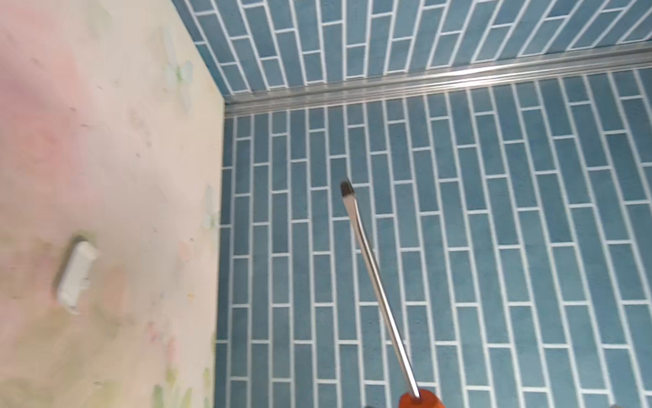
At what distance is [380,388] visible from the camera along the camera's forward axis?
25.82 inches

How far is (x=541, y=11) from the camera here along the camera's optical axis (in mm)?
681

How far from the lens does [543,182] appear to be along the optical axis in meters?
0.743

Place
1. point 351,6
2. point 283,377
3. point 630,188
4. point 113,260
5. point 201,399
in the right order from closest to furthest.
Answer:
point 113,260 < point 201,399 < point 351,6 < point 283,377 < point 630,188

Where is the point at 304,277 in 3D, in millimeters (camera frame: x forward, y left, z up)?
(719, 48, -136)

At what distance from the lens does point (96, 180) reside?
1.076 feet

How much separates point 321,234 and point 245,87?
0.343 meters

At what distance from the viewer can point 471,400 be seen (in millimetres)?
645

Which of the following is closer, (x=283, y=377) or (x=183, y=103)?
(x=183, y=103)

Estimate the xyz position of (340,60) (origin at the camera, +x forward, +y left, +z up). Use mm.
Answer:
(746, -21, 260)

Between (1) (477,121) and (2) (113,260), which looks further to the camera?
(1) (477,121)

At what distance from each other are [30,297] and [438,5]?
26.36 inches

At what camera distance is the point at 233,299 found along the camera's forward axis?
0.714 m

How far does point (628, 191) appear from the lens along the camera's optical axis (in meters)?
0.731

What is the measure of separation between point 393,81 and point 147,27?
1.659ft

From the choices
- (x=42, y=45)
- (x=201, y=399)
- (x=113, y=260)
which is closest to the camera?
(x=42, y=45)

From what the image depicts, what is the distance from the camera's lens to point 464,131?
783 mm

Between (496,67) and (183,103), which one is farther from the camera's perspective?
(496,67)

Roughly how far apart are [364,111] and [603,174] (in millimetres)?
431

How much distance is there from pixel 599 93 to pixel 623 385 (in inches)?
18.71

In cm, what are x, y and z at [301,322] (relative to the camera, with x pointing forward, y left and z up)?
(69.5, 5.2, -21.0)

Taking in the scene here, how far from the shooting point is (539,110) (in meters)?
0.785

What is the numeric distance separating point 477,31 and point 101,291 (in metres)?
0.708
